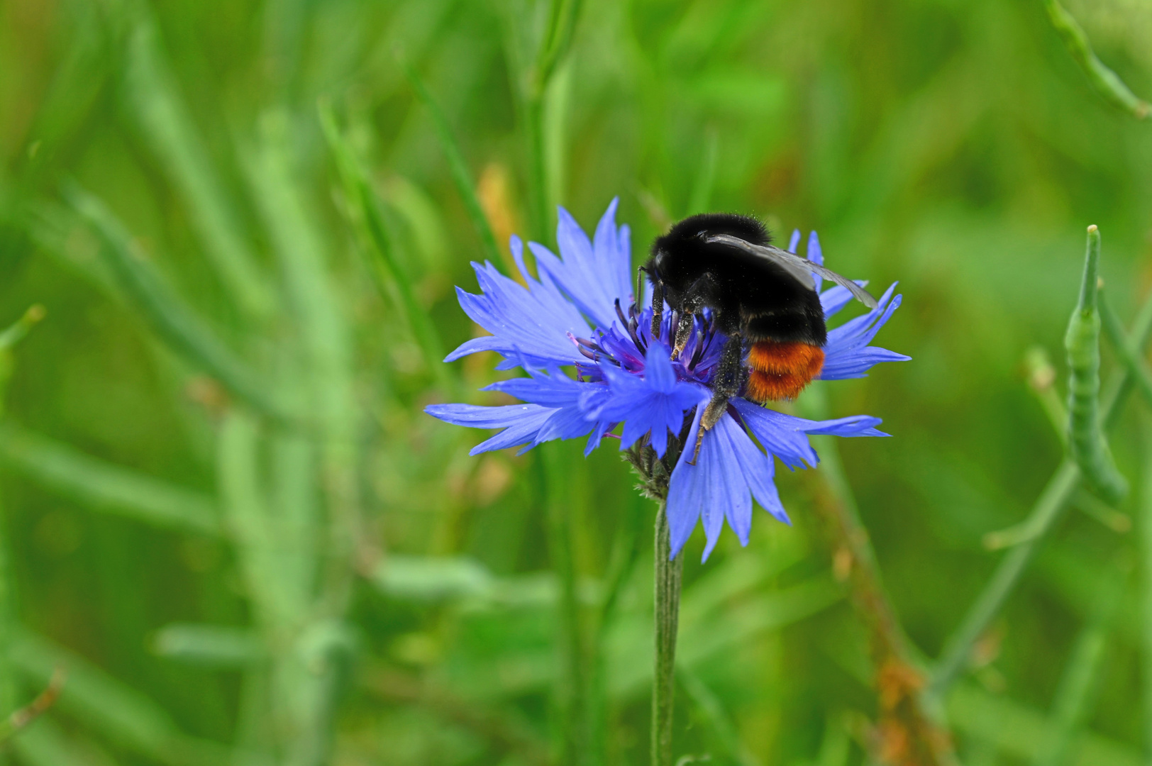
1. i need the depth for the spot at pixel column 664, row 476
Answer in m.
0.142 meters
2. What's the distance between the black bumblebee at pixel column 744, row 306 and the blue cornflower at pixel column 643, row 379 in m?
0.017 meters
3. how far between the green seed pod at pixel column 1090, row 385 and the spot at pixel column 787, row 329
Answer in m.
0.029 meters
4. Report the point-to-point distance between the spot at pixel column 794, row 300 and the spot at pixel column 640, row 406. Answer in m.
0.020 meters
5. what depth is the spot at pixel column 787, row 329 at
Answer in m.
0.147 meters
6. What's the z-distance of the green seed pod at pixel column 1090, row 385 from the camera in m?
0.145 meters
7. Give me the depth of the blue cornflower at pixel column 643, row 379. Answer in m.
0.139 meters
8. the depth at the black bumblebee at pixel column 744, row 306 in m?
0.149 meters
